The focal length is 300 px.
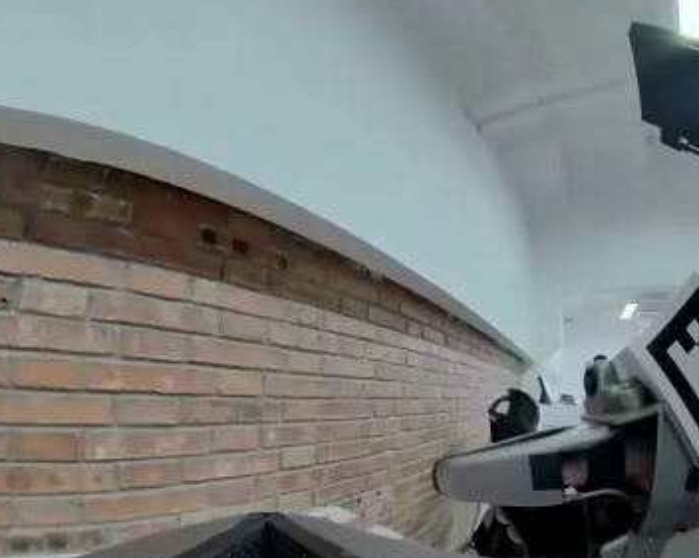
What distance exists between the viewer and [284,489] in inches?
22.49

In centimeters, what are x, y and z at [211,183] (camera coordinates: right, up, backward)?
(-22.7, 17.7, -49.7)

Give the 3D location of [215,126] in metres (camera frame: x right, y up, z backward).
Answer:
(-0.206, 0.270, -0.474)

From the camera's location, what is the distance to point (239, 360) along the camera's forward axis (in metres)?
0.559

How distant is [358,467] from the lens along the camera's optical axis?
78.6 centimetres

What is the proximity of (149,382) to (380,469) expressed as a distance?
0.788m

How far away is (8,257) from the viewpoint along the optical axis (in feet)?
0.919

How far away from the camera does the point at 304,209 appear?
1.961 ft

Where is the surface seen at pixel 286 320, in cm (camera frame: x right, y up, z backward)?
(-14.1, -9.3, -67.9)

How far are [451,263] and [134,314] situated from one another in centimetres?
104.7

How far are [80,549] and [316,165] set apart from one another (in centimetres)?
86.7

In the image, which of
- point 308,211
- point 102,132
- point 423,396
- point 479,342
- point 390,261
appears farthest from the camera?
point 479,342

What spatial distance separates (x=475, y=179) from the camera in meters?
1.695

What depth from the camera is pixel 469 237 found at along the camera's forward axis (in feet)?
4.580

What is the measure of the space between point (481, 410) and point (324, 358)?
1.446 meters

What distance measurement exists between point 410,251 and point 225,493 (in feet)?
2.581

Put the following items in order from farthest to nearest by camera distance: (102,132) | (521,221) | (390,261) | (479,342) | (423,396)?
(521,221) → (479,342) → (423,396) → (390,261) → (102,132)

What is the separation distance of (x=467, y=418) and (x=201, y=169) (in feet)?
5.486

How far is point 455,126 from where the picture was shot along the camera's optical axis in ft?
5.385

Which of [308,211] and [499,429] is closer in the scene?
[308,211]

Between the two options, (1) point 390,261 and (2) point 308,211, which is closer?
(2) point 308,211

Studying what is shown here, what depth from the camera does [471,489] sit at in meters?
0.148
